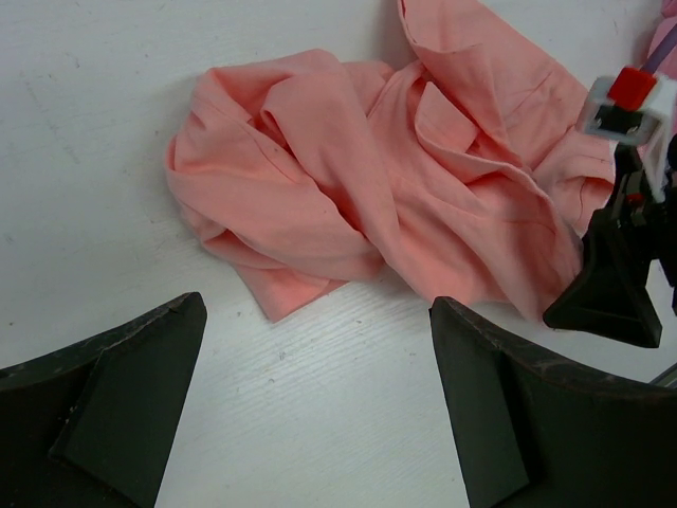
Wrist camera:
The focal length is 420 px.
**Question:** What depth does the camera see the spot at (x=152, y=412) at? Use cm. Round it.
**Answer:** About 11 cm from the camera.

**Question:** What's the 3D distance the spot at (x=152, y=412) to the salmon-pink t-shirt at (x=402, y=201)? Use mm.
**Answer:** Estimated: 211 mm.

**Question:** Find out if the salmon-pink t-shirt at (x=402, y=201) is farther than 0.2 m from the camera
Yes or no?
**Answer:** yes

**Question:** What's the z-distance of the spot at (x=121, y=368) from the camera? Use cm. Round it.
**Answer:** Approximately 9 cm.

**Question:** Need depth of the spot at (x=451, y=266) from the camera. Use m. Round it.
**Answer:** It's roughly 0.31 m from the lens.

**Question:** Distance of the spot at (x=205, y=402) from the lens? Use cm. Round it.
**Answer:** About 29 cm from the camera.

